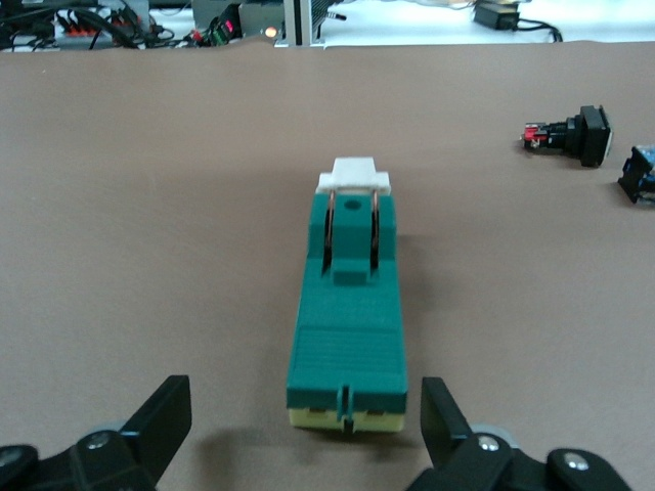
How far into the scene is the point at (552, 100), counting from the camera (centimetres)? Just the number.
43.6
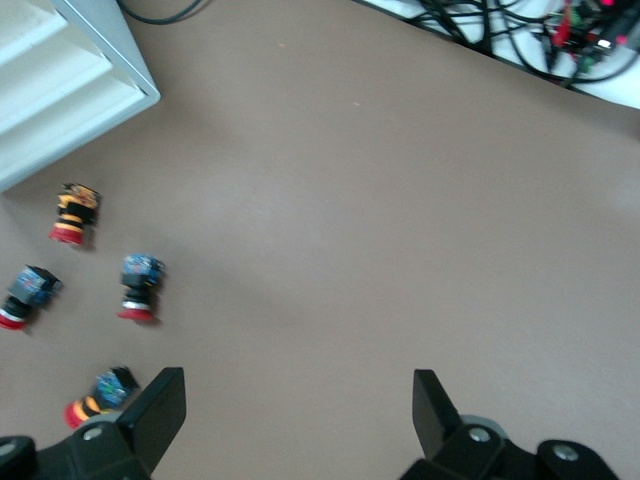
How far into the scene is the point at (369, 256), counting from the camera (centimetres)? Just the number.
44.8
